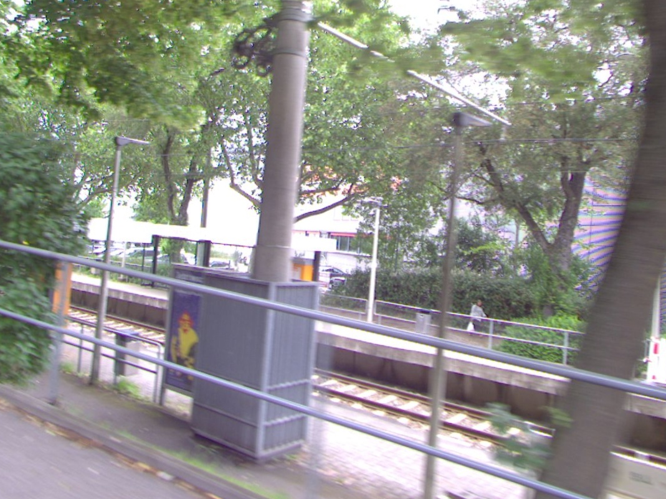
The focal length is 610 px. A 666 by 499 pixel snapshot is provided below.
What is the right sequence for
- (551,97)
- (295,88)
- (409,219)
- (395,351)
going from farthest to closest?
(409,219)
(395,351)
(295,88)
(551,97)

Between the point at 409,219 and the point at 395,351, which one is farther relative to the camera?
the point at 409,219

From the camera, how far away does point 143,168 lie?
4773 cm

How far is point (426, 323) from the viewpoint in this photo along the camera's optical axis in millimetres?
18446

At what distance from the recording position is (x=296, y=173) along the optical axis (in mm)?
7929

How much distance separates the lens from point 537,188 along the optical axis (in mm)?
25473

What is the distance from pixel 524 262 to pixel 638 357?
33.1 m

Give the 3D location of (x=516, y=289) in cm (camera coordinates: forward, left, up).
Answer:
(2882, -856, -180)

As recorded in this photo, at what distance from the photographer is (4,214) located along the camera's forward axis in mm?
6070

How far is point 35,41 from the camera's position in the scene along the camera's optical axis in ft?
30.7

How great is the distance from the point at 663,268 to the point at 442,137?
2056 centimetres

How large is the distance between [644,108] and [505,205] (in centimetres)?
2380

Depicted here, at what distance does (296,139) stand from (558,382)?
9389mm

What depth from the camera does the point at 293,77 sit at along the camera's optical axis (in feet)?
25.8

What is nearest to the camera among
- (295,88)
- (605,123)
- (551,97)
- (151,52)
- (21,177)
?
(21,177)

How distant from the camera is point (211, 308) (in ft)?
26.9

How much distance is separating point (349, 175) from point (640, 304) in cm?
2945

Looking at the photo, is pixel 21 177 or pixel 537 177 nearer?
pixel 21 177

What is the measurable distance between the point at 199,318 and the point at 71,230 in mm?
3378

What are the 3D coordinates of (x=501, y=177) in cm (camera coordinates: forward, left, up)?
(2377, -652, 268)

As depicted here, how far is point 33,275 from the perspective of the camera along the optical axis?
575 centimetres

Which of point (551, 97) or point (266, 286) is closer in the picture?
point (551, 97)

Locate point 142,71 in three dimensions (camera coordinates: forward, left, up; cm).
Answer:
(828, 259, 233)
